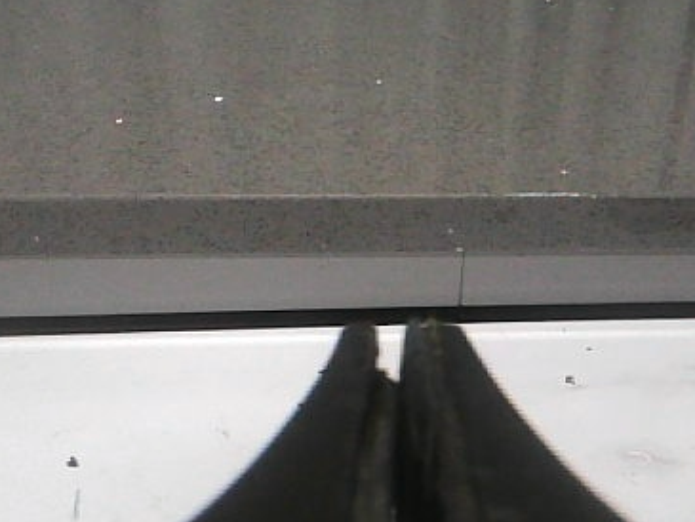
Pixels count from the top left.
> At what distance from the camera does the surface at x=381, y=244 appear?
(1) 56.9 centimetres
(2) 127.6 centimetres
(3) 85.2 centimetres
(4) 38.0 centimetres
1
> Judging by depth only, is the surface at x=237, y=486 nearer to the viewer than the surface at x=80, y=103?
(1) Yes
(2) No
1
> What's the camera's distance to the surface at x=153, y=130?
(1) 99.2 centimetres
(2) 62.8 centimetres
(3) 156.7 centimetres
2
